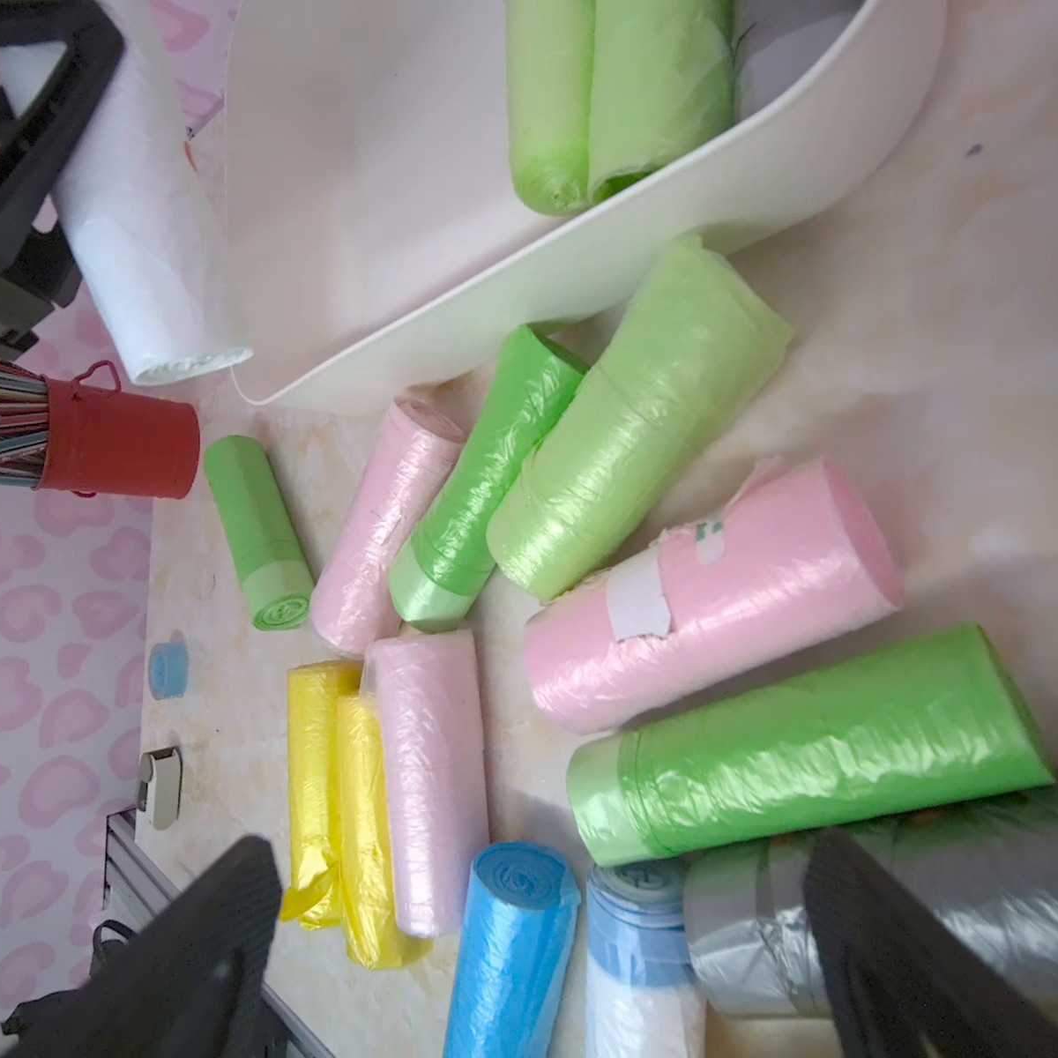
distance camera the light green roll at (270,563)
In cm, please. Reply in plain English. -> The depth of the light green roll at (270,563) is 40.8cm.
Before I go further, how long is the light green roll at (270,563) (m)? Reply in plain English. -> The actual length of the light green roll at (270,563) is close to 0.147m.
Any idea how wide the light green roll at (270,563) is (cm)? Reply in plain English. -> The physical width of the light green roll at (270,563) comes out to 4.5cm.
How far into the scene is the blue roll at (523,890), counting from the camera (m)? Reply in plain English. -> In this image, the depth of the blue roll at (523,890) is roughly 0.262m.
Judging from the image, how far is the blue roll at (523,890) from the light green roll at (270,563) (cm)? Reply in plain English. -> Taking depth into account, the blue roll at (523,890) and the light green roll at (270,563) are 26.1cm apart.
